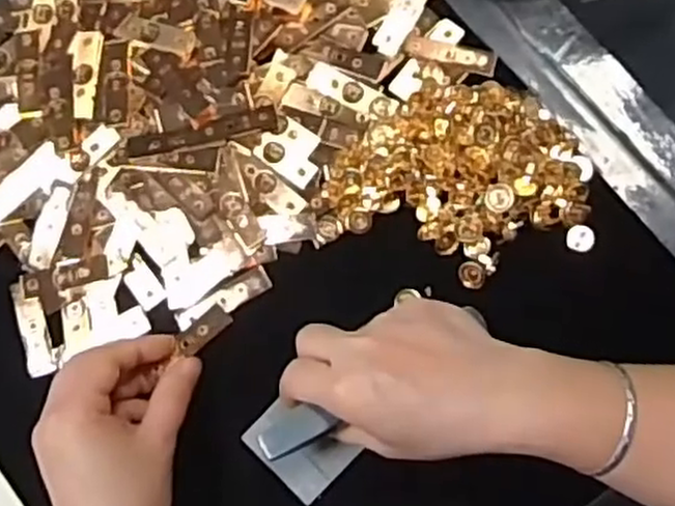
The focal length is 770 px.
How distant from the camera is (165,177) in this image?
48.1 centimetres

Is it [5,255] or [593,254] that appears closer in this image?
[593,254]

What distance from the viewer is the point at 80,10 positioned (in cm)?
51.0

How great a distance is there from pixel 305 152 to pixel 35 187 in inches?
6.70

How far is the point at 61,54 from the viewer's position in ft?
1.652

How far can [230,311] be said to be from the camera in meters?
0.469

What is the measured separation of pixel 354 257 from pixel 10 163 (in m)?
0.226

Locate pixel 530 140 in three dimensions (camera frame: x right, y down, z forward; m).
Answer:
(0.116, -0.067, 0.458)

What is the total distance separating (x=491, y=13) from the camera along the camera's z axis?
0.488m

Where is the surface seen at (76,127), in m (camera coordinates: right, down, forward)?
(-0.162, -0.078, 0.495)

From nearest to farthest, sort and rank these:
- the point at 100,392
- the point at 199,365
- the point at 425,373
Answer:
the point at 425,373, the point at 100,392, the point at 199,365

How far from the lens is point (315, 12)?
1.634ft

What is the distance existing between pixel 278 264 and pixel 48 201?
150 mm

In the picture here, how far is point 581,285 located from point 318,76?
208 millimetres

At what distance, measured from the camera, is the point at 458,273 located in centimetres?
45.5

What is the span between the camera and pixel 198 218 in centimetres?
47.7

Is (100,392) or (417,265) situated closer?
(100,392)

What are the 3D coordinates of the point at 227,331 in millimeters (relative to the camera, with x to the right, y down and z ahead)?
(-66, 47, 467)

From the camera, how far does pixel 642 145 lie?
0.460 m

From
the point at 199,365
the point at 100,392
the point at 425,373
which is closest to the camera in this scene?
the point at 425,373

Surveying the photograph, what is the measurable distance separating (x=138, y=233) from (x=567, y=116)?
27.3 centimetres

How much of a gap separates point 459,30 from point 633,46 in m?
0.108

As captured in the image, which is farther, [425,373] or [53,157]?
[53,157]
